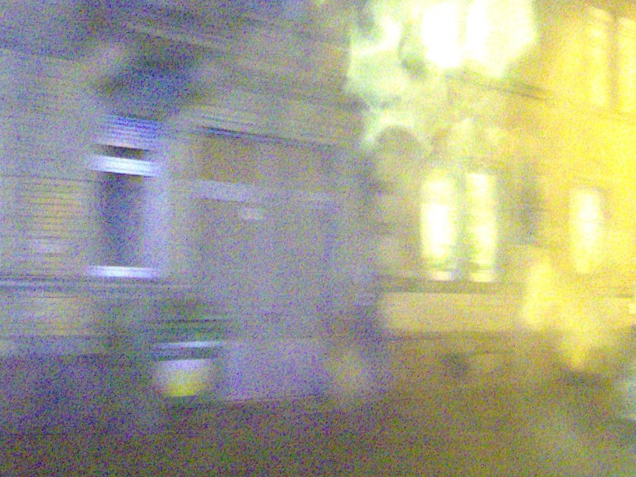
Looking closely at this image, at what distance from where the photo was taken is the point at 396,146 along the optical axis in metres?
12.1

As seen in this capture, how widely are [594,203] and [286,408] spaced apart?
353 inches

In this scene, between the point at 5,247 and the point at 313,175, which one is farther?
the point at 313,175

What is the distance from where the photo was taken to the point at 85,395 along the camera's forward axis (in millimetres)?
8499

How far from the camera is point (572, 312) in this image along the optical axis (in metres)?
15.1

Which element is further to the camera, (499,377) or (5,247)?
(499,377)

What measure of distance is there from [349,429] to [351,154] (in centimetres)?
454

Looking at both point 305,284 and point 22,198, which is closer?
point 22,198

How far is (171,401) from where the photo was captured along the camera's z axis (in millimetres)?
8154

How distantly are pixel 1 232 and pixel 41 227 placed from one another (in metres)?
0.49

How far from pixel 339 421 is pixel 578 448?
2.59 m

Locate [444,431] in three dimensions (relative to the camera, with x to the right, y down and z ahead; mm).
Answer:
(1423, 2136, 8719)

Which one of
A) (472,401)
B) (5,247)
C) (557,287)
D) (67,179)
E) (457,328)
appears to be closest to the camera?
(5,247)

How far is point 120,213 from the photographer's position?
9.83m

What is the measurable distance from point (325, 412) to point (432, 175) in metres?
6.95

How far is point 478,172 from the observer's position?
45.3 feet

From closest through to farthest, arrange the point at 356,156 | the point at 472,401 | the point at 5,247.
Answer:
the point at 5,247 → the point at 472,401 → the point at 356,156

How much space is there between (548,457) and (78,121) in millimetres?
6432

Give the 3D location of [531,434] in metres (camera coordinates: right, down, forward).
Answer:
(2.44, 2.20, 8.94)

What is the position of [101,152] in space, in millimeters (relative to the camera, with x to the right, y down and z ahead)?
(-3372, -1297, 11278)

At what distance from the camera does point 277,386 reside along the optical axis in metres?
10.9

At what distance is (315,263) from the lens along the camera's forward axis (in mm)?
11698

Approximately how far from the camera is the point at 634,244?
652 inches
